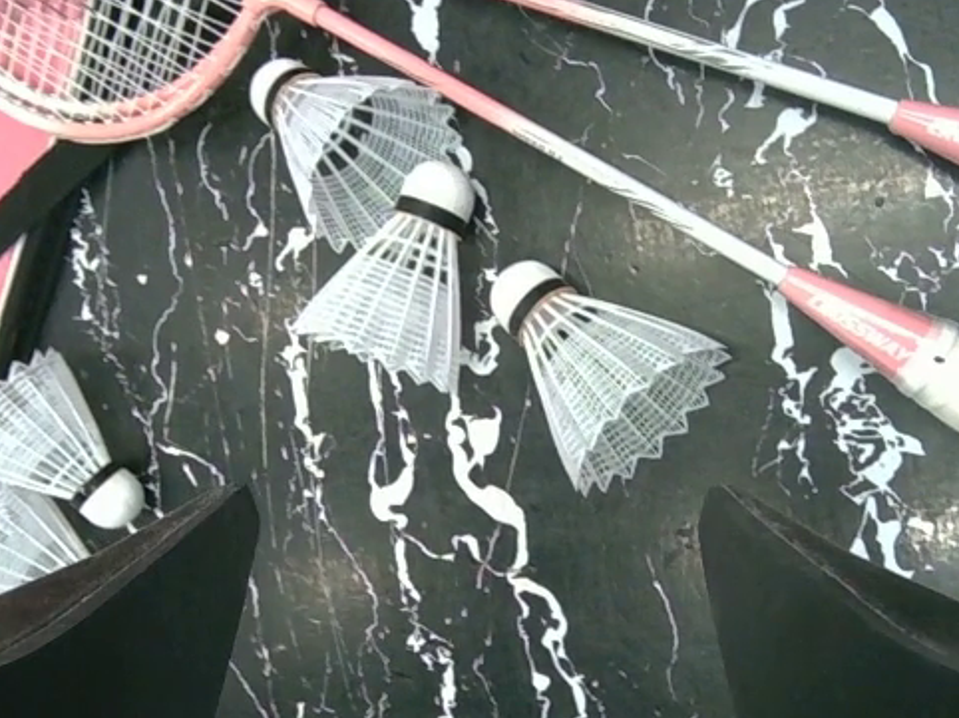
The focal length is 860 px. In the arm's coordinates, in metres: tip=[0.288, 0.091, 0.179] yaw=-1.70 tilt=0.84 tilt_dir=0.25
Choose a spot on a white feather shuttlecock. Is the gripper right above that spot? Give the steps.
White feather shuttlecock: at (381, 313)
Where the gripper would land: (635, 421)
Error right in the image ≈ -0.082 m
Error up in the image ≈ 0.033 m
Image right, in the arm's axes = (cos(yaw), sin(yaw)) = (cos(-1.70), sin(-1.70)) = (-0.129, -0.992)
Image up, in the arm's axes = (-sin(yaw), cos(yaw)) = (0.992, -0.129)
Move = error right × image right + error up × image up = -0.082 × (-0.129, -0.992) + 0.033 × (0.992, -0.129) = (0.043, 0.077) m
Target = tip + move = (0.288, 0.091) + (0.043, 0.077) = (0.331, 0.168) m
Distance to move = √(0.043² + 0.077²) = 0.088 m
Lined up (within 0.02 m)? 0.088 ≥ 0.02, so no
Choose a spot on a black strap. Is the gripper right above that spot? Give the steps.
Black strap: at (64, 166)
Where the gripper would land: (635, 421)
Error right in the image ≈ -0.258 m
Error up in the image ≈ 0.095 m
Image right, in the arm's axes = (cos(yaw), sin(yaw)) = (cos(-1.70), sin(-1.70)) = (-0.129, -0.992)
Image up, in the arm's axes = (-sin(yaw), cos(yaw)) = (0.992, -0.129)
Move = error right × image right + error up × image up = -0.258 × (-0.129, -0.992) + 0.095 × (0.992, -0.129) = (0.128, 0.244) m
Target = tip + move = (0.288, 0.091) + (0.128, 0.244) = (0.416, 0.335) m
Distance to move = √(0.128² + 0.244²) = 0.276 m
Lined up (within 0.02 m)? 0.276 ≥ 0.02, so no
